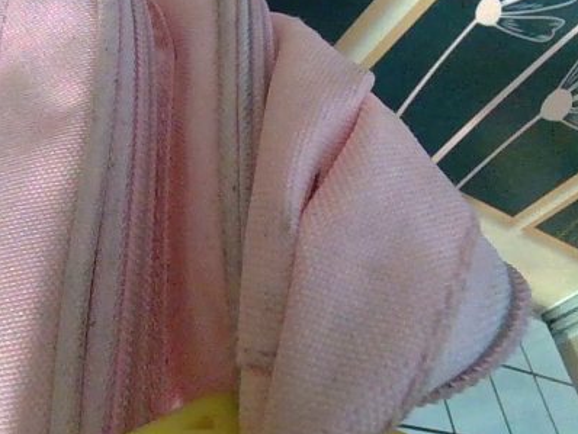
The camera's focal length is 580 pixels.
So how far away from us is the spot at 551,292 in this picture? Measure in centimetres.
87.5 cm
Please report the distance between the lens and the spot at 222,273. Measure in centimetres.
9.5 cm
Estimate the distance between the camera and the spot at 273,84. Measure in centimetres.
9.3 cm
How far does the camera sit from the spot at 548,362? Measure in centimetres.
80.0 cm
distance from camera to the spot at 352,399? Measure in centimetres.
6.3 cm
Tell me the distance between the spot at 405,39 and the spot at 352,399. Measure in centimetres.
46.7 cm
